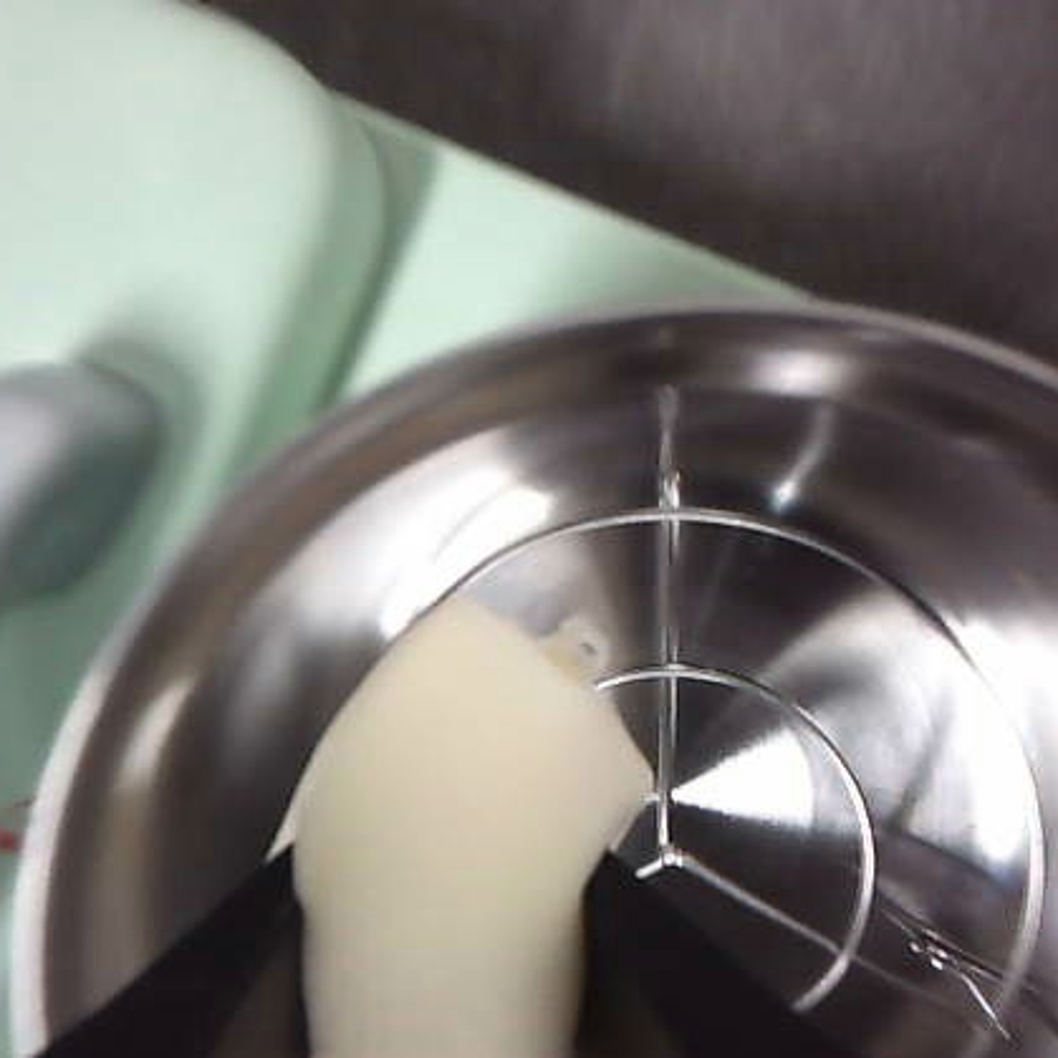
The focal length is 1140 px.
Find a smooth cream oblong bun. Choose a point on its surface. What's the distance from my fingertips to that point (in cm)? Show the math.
Where the fingertips would meet: pixel (446, 875), depth ~ 12.3 cm
Smooth cream oblong bun: pixel (470, 784), depth ~ 10.1 cm
Forward = object depth - fingertip depth = 10.1 - 12.3 = -2.2 cm
Right of the fingertips ~ 0.2 cm
Down from the fingertips ~ -1.3 cm
Distance = sqrt(forward**2 + right**2 + down**2) = sqrt((-2.2)**2 + 0.2**2 + (-1.3)**2) = 2.6 cm
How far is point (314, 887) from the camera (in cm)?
10.2
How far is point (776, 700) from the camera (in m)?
0.17
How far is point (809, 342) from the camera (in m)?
0.14
